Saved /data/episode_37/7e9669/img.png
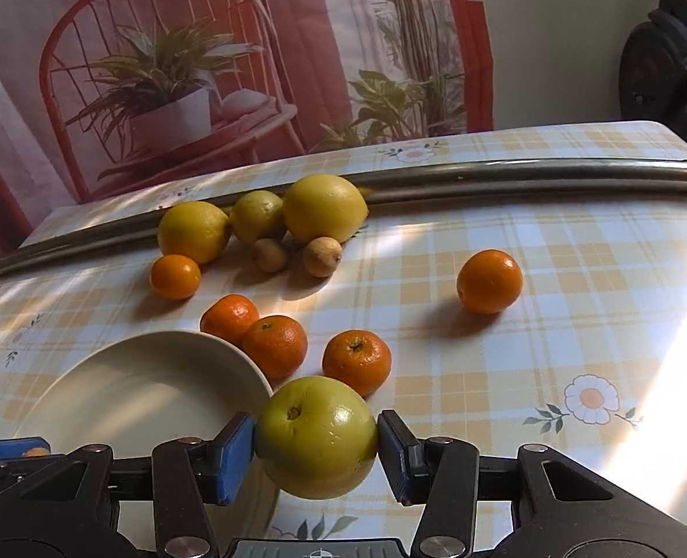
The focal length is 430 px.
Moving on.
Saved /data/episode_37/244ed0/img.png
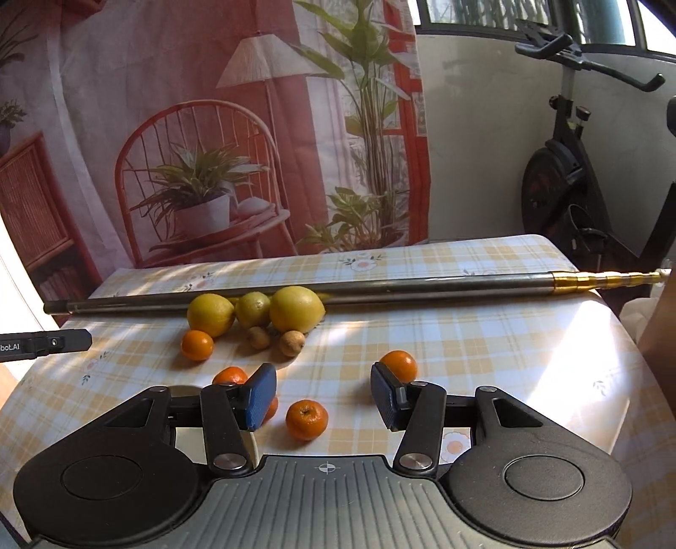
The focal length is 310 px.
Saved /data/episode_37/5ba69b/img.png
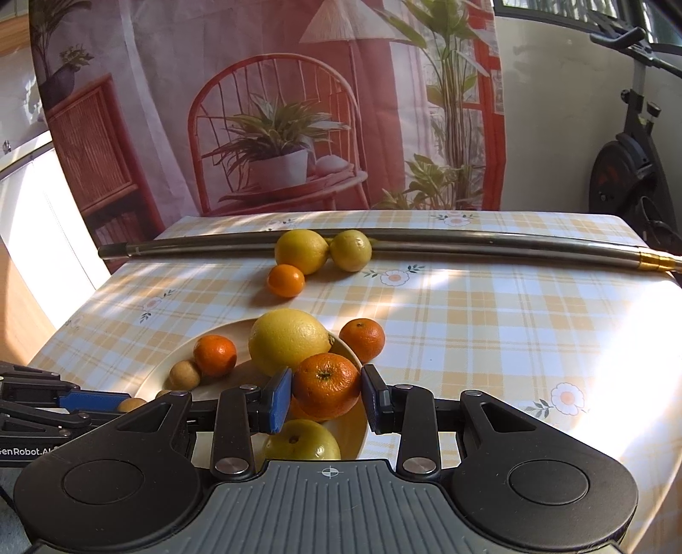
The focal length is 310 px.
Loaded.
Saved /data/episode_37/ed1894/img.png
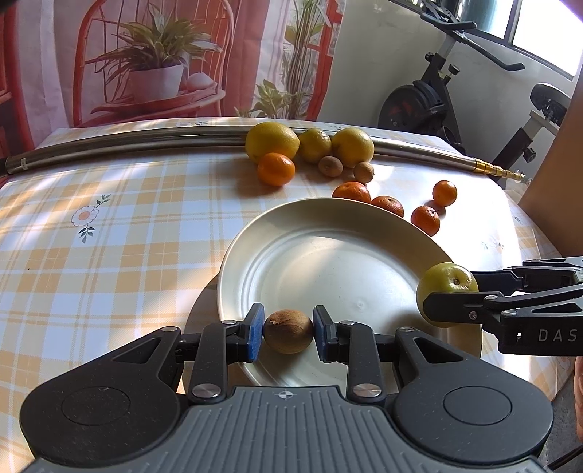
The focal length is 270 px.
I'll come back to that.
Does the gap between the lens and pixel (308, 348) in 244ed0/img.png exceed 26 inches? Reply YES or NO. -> NO
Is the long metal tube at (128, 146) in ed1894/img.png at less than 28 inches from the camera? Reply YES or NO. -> YES
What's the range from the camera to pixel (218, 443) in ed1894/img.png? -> 1.7 inches
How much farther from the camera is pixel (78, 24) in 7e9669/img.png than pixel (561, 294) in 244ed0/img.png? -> 7.0 inches
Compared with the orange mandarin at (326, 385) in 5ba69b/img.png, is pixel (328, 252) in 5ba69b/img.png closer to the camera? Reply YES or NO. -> NO
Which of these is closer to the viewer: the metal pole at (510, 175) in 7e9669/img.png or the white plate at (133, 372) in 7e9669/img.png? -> the white plate
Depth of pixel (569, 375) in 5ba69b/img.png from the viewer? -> 7.8 inches
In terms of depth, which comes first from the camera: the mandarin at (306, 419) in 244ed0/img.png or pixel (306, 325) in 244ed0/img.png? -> the mandarin at (306, 419) in 244ed0/img.png
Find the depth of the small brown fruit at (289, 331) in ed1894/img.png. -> 5.3 inches
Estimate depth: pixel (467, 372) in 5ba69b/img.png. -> 9.0 inches
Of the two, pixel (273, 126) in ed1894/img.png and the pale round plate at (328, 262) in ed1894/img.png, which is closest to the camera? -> the pale round plate at (328, 262) in ed1894/img.png
